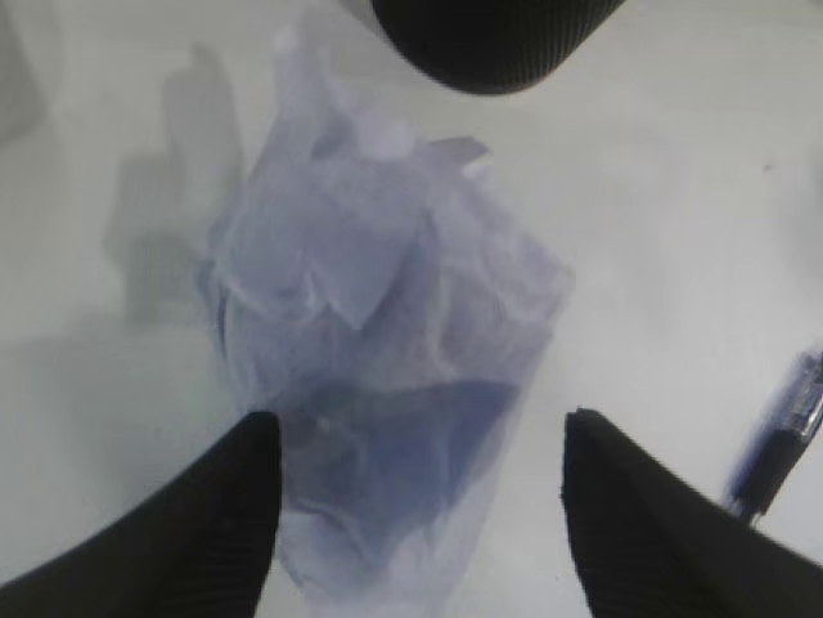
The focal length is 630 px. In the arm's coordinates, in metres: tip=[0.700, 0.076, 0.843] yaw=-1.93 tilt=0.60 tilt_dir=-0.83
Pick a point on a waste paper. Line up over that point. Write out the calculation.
Waste paper: at (385, 349)
Spot straight below the gripper: (412, 451)
Error right in the picture ≈ -0.008 m
Error up in the picture ≈ 0.019 m
Picture right, in the arm's axes = (cos(yaw), sin(yaw)) = (cos(-1.93), sin(-1.93)) = (-0.352, -0.936)
Picture up, in the arm's axes = (-sin(yaw), cos(yaw)) = (0.936, -0.352)
Move = error right · picture right + error up · picture up = -0.008 · (-0.352, -0.936) + 0.019 · (0.936, -0.352) = (0.021, 0.001) m
Target = tip + move = (0.700, 0.076) + (0.021, 0.001) = (0.721, 0.077) m
Length of the move = √(0.021² + 0.001²) = 0.021 m
Lined up to begin with (within 0.02 m)? 0.021 ≥ 0.02, so no
